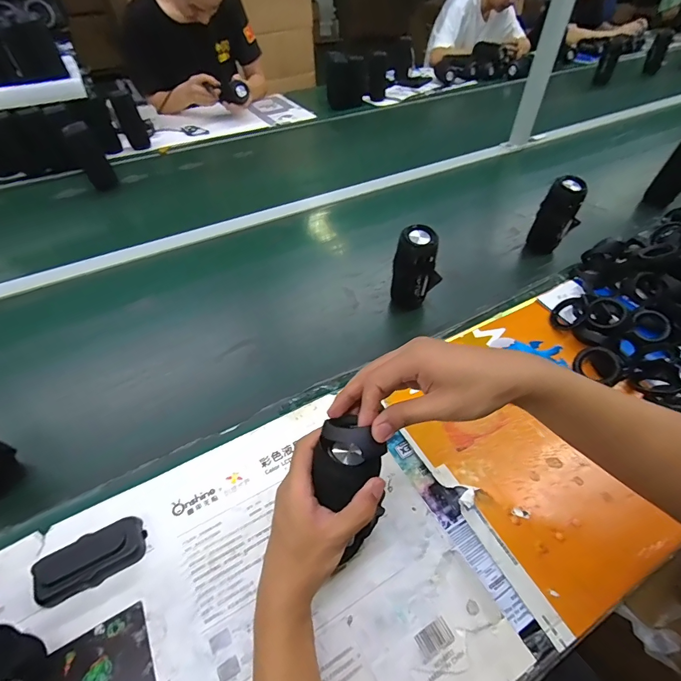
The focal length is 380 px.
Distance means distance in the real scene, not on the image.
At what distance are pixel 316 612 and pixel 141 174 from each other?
1.256m

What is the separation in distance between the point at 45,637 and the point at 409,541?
15.03 inches

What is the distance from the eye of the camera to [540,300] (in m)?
0.704

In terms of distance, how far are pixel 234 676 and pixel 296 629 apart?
113mm

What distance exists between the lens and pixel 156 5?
1.322 metres

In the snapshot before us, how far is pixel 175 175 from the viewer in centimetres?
127.0

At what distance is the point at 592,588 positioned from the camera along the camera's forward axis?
1.330ft

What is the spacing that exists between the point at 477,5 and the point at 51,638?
111.18 inches

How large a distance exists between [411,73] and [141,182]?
1.341 metres

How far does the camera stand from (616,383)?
574 millimetres

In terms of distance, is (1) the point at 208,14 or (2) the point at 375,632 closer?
(2) the point at 375,632

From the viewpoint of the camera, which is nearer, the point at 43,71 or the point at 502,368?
the point at 502,368

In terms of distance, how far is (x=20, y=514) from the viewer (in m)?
0.509

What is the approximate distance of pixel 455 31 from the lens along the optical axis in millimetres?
1972

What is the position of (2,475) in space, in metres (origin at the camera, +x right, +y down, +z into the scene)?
(-0.429, 0.172, 0.481)

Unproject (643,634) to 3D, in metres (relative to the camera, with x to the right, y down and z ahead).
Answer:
(0.551, 0.536, 0.691)

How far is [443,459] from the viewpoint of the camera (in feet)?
1.636

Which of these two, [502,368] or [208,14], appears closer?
[502,368]

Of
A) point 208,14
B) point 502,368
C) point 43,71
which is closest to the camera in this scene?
point 502,368

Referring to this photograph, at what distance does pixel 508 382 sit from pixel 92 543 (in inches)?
18.40

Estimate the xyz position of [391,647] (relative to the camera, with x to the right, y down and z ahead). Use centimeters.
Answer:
(5.1, 30.4, 37.6)

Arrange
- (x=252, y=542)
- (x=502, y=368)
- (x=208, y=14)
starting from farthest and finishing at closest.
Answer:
(x=208, y=14)
(x=252, y=542)
(x=502, y=368)

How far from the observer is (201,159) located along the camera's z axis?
1.310m
